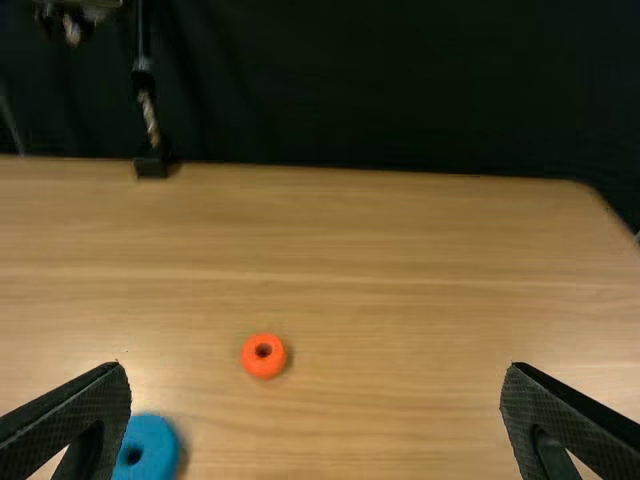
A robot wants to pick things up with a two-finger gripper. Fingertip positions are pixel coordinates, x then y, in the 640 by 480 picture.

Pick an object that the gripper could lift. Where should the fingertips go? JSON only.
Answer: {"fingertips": [[231, 363], [297, 356]]}

